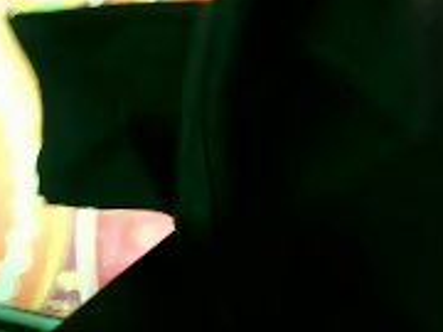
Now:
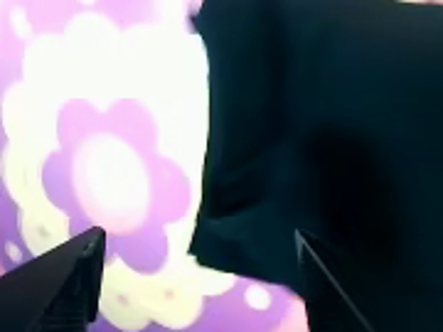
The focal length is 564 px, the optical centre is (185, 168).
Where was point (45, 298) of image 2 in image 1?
on the gripper
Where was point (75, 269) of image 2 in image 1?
on the gripper
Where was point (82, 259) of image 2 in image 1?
on the gripper
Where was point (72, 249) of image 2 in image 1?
on the gripper
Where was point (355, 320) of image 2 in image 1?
on the gripper
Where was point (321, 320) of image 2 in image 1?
on the gripper
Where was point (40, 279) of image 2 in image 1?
on the gripper
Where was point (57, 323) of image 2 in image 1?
on the gripper
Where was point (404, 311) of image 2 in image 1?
on the gripper
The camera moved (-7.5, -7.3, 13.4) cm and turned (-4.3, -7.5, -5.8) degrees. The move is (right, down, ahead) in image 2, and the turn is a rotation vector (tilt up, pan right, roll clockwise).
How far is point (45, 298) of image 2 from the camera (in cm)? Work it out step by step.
Same point in image 1: it moves with the camera, so can't triangulate
Depth by eye: about 12.0 cm
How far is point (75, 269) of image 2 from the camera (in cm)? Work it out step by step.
Same point in image 1: it moves with the camera, so can't triangulate
Depth by eye: about 13.7 cm
